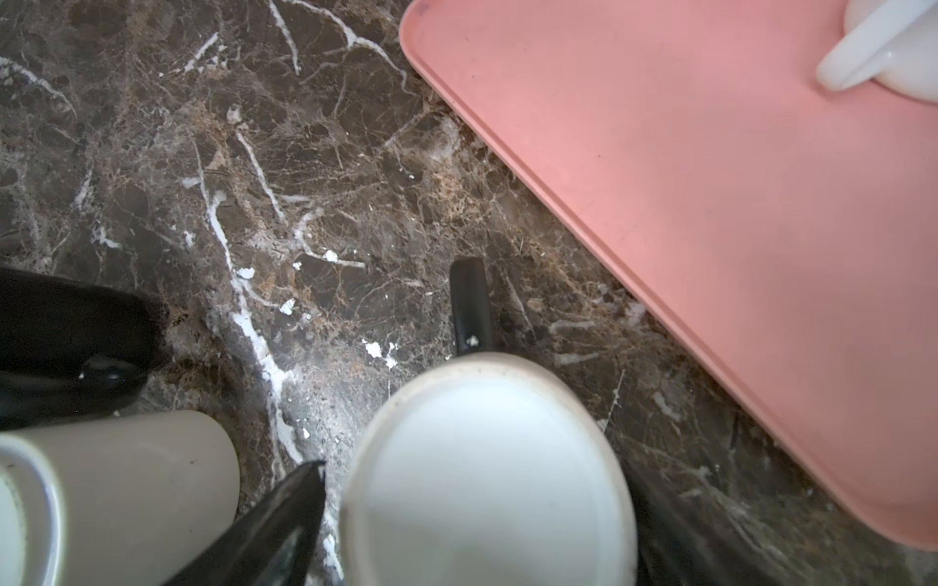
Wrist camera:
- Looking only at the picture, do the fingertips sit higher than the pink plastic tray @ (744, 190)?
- No.
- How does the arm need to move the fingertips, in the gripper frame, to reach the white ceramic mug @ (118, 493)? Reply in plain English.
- 5.5 inches to the left, 1.6 inches down and 0.9 inches forward, relative to the hand.
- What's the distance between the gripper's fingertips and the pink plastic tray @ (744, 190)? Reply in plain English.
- The fingertips are 7.9 inches from the pink plastic tray.
